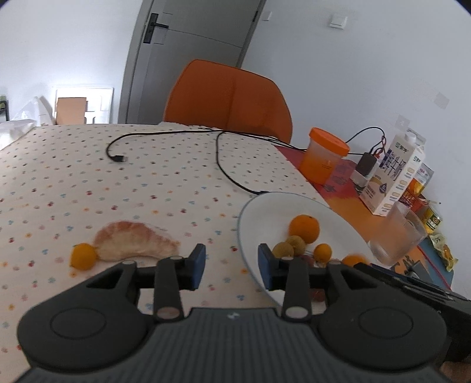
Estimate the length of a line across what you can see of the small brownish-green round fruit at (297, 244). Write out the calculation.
Actual span ≈ 2.6 cm
Endpoints: (291, 235), (303, 254)
Apparent span = √((303 - 291)² + (254 - 235)²) = 22 px
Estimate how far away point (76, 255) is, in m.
0.155
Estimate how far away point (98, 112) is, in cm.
129.5
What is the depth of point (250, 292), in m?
0.209
